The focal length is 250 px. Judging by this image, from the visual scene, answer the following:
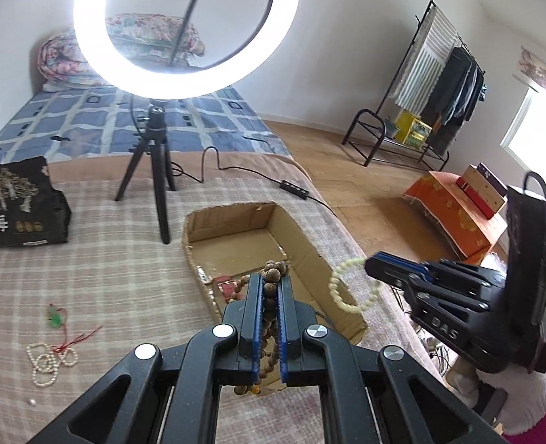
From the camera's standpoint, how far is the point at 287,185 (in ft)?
1.882

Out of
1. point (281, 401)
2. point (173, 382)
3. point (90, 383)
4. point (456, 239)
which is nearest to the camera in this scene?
point (173, 382)

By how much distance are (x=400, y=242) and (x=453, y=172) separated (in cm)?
201.5

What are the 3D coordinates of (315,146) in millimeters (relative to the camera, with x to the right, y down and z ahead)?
(310, -546, 1737)

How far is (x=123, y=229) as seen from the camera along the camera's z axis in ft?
1.150

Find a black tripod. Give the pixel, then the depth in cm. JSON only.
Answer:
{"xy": [154, 154], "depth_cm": 31.3}

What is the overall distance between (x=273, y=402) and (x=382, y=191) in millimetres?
1614

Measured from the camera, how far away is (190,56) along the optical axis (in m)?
0.241

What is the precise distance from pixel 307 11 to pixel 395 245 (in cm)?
159.3

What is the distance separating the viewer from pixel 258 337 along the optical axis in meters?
0.078

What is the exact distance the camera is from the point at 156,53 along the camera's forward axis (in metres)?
0.212

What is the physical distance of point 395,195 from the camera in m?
1.621

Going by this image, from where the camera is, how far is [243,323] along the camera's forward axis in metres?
0.083

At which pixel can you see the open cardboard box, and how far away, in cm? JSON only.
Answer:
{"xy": [243, 247], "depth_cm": 40.4}

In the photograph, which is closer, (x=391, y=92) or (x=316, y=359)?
(x=316, y=359)

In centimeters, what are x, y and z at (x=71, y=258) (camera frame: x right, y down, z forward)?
(-29.6, 5.5, 27.6)

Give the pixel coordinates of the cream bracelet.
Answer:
(348,291)

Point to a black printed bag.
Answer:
[9, 202]

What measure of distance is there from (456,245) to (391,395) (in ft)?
5.493

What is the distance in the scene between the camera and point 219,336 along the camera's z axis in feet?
0.244

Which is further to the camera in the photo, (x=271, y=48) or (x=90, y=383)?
(x=271, y=48)

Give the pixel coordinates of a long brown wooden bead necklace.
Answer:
(276, 270)
